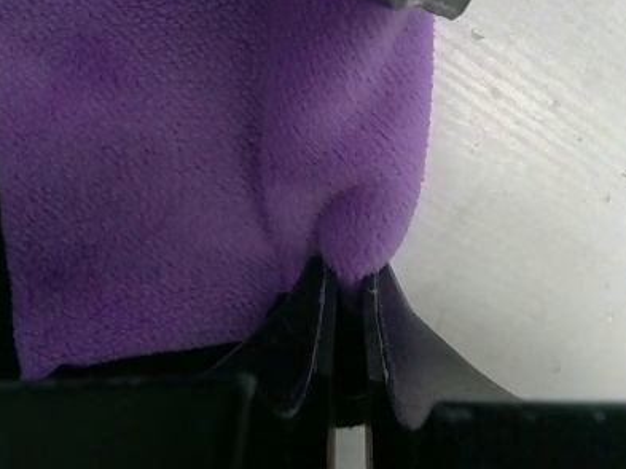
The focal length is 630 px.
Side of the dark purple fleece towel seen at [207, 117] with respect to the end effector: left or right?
left
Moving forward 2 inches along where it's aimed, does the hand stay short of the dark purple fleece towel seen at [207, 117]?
No.
